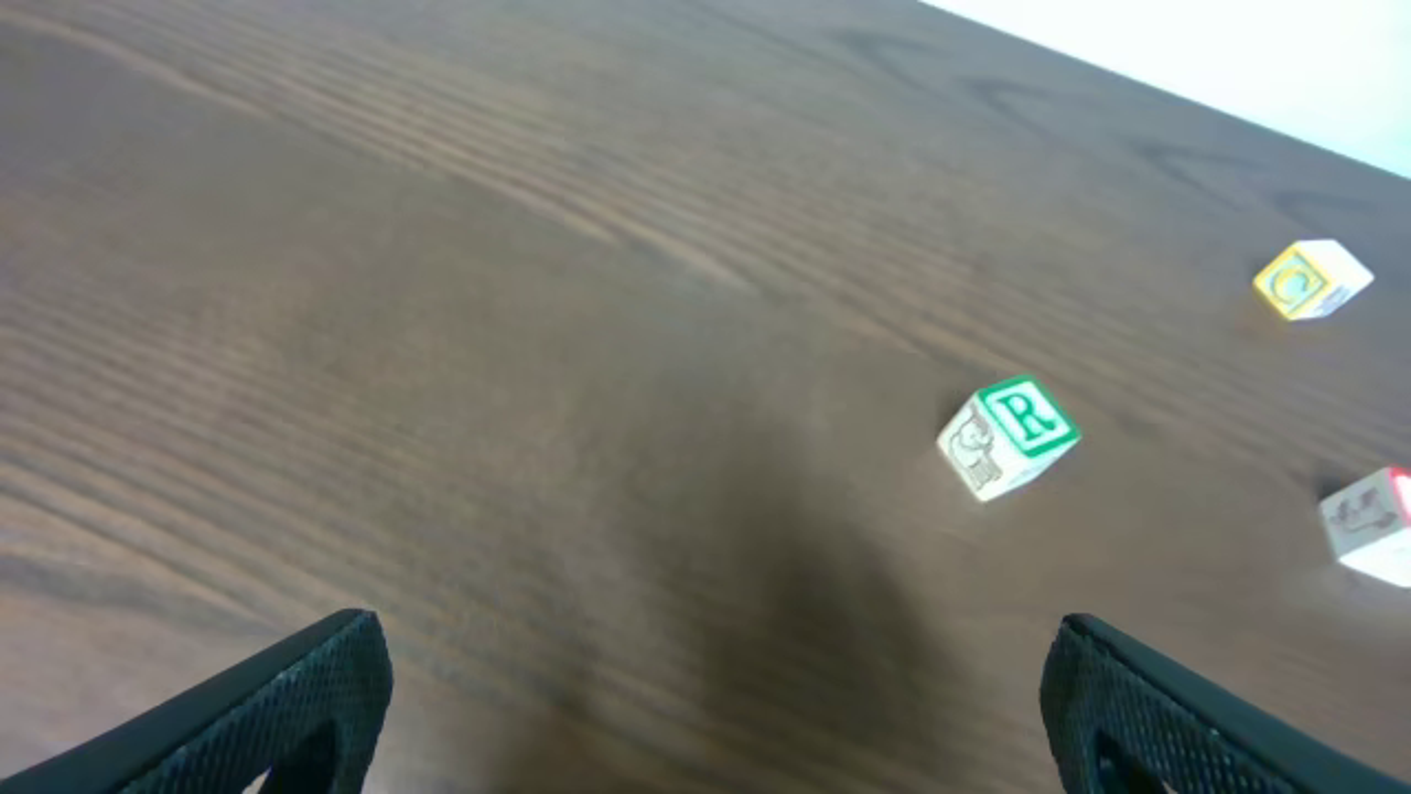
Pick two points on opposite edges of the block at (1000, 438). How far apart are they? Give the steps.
Actual span ≈ 4.2 cm
Opposite edges: (959, 473), (1051, 397)
Span in the image = √((1051 - 959)² + (473 - 397)²) = 119 px
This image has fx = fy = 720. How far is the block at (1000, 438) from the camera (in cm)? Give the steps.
Depth = focal length × actual span / span in the image = 720 × 4.2 / 119 = 25.4 cm
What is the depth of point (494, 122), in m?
0.330
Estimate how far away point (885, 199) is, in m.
0.359
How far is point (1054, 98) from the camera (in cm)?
46.8
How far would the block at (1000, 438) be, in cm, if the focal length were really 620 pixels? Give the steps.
Depth = focal length × actual span / span in the image = 620 × 4.2 / 119 = 21.9 cm
